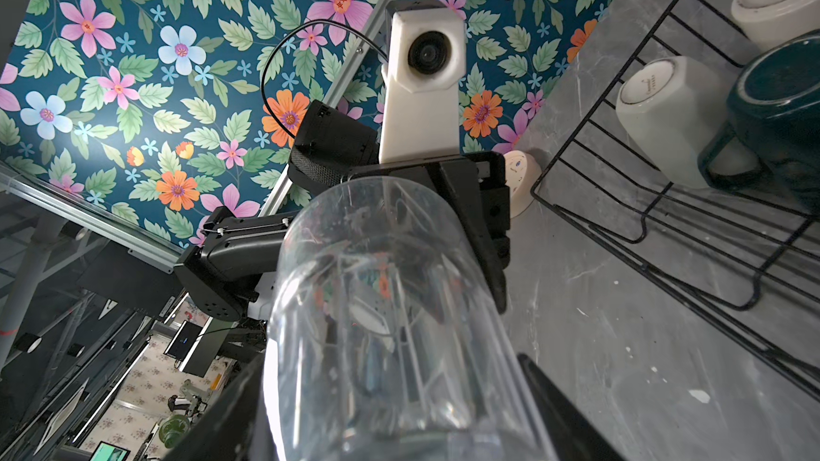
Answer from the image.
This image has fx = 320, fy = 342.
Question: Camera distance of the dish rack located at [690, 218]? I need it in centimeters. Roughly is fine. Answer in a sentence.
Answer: From the viewpoint of this photo, the dish rack is 34 cm away.

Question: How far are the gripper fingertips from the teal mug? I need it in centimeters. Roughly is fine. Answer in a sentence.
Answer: From the fingertips, the distance to the teal mug comes to 29 cm.

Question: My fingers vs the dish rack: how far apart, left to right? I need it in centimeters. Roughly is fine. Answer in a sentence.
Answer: The lateral move that lines the hand up with the dish rack is 32 cm right.

